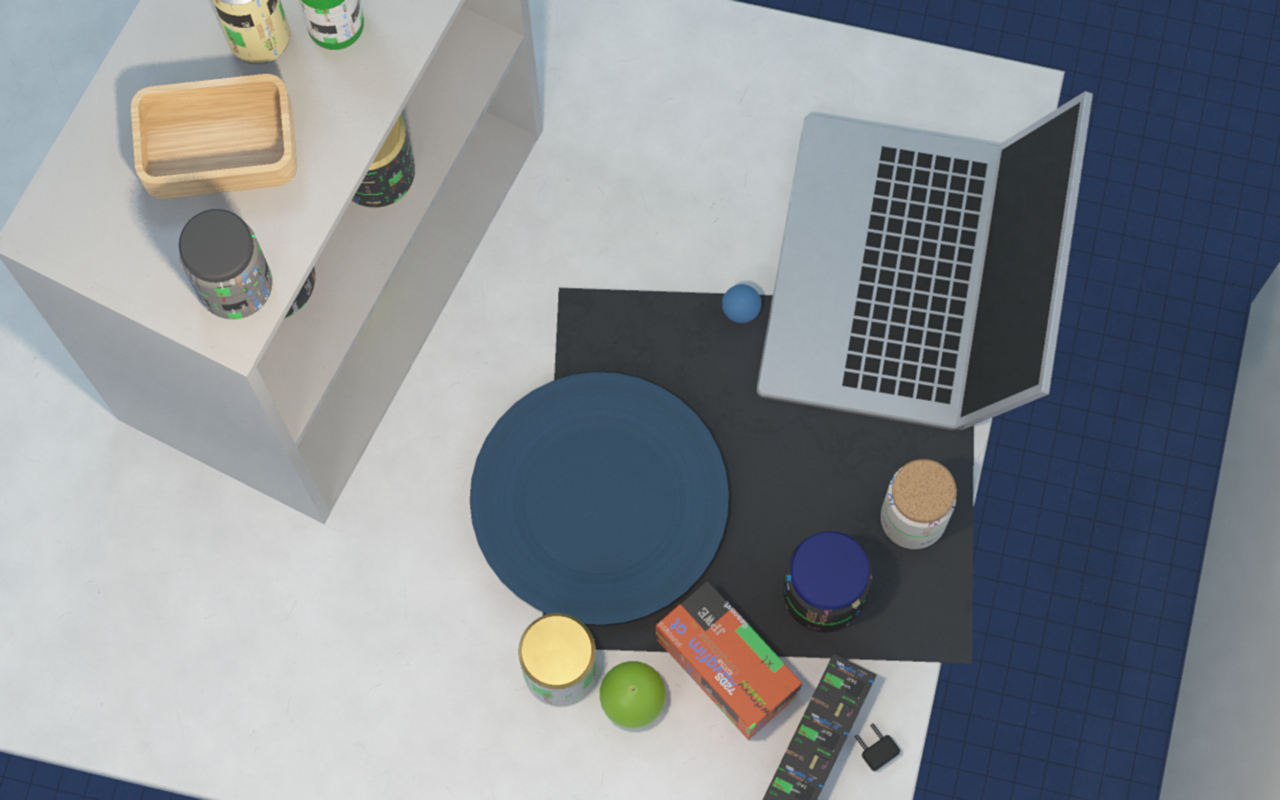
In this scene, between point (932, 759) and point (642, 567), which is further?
point (932, 759)

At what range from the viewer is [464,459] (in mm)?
2826

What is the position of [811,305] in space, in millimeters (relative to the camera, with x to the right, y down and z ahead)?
(176, -97, 2851)

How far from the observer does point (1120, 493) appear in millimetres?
3446

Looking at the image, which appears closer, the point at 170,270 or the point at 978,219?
the point at 170,270

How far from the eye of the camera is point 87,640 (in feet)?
9.119

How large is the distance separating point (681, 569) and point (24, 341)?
0.717 metres

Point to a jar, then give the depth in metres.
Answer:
(826, 581), 2.671 metres

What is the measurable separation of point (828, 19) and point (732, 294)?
88.9 cm

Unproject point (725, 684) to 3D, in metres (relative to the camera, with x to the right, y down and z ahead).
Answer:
(0.082, 0.274, 2.686)

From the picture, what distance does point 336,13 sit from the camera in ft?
7.502

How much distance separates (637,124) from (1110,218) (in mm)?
865

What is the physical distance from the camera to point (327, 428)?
2822 mm

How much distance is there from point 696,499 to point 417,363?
12.63 inches

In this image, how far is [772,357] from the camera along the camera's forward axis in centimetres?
283.7

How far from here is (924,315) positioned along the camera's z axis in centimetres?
284.6

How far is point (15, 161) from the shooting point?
9.562 ft

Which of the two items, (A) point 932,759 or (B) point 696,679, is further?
(A) point 932,759
